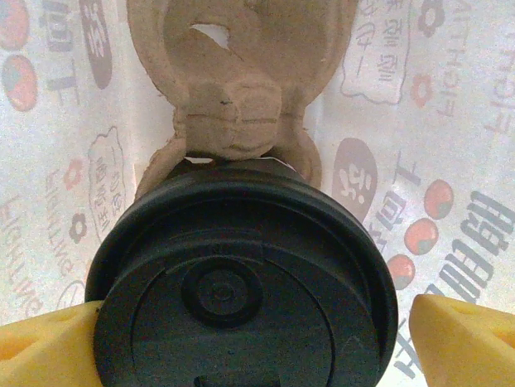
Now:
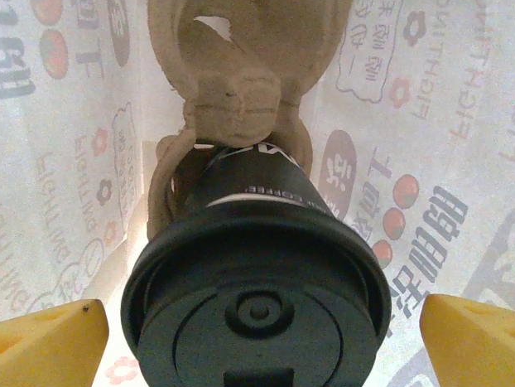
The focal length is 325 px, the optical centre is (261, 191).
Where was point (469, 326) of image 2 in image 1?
on the gripper
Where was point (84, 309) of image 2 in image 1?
on the gripper
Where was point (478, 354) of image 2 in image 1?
on the gripper
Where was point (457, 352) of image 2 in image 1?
on the gripper
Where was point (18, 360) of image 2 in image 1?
on the gripper
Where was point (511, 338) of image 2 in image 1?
on the gripper
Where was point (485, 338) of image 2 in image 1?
on the gripper
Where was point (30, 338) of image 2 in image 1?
on the gripper
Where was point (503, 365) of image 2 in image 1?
on the gripper
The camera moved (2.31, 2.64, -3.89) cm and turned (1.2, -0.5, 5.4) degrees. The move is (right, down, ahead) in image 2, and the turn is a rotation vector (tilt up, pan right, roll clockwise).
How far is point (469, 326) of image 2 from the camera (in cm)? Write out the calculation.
In image 1: it moves with the camera, so can't triangulate
Estimated depth ≈ 7.4 cm
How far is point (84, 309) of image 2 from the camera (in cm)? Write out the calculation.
In image 1: it moves with the camera, so can't triangulate
Estimated depth ≈ 8.4 cm
